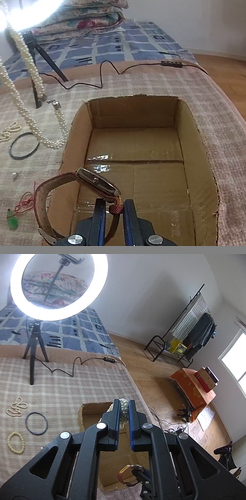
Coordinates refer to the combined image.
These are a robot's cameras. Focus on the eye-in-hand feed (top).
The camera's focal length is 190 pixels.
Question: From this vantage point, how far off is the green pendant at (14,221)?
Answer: 20.9cm.

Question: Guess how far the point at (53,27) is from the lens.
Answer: 101.2cm.

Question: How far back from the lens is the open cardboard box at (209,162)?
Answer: 19.6cm.

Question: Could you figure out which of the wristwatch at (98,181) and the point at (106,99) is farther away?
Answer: The point at (106,99).

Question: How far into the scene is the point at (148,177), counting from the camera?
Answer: 25.6cm.

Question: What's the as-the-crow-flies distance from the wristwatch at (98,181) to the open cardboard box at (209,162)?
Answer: 14.6cm.

